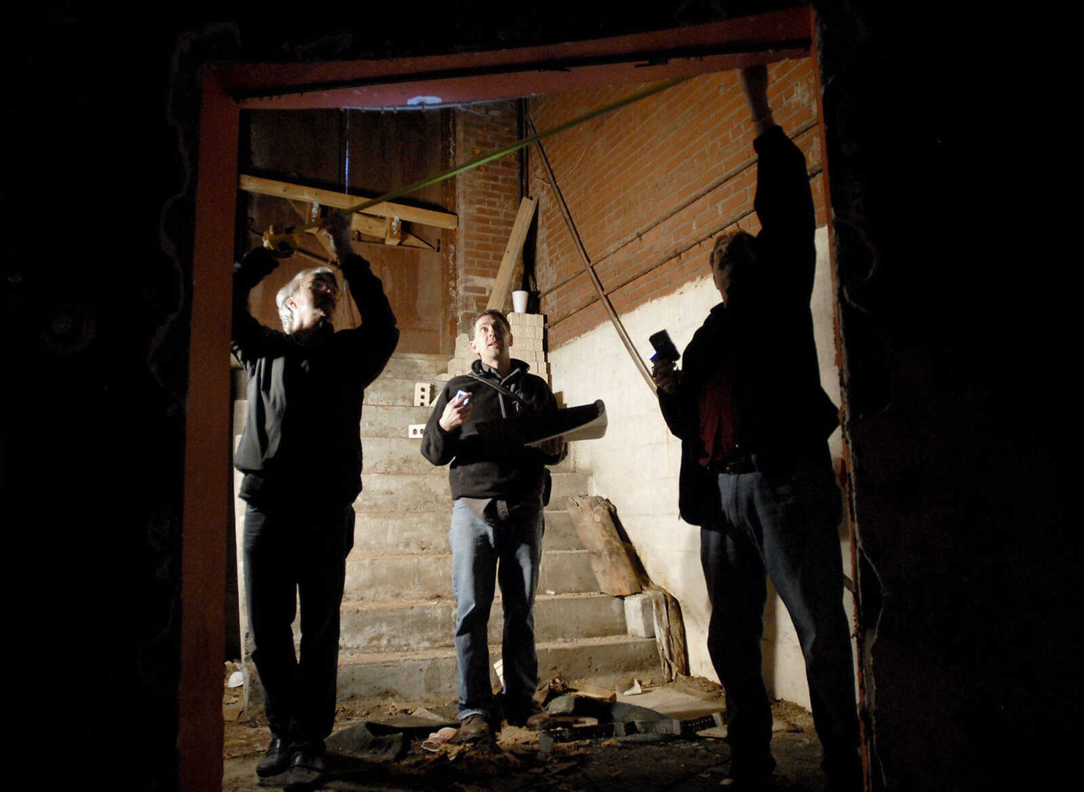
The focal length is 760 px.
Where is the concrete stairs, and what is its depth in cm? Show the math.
Pixel: (422, 569)
Edge pixels: (363, 478), (630, 682)
Apparent span = √((630 − 363)² + (682 − 478)²) = 336 px
Physical span ≈ 146.4 cm
Distance from the camera = focal length × physical span ÷ apparent span = 760 × 146.4 ÷ 336 = 331.1 cm
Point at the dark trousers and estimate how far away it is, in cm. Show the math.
Pixel: (808, 593)
Edge pixels: (769, 469), (830, 778)
Apparent span = √((830 − 769)² + (778 − 469)²) = 315 px
Physical span ≈ 83.8 cm
Distance from the camera = focal length × physical span ÷ apparent span = 760 × 83.8 ÷ 315 = 202.2 cm
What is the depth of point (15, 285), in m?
1.550
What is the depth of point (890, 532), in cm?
153.0
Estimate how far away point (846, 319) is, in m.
1.571
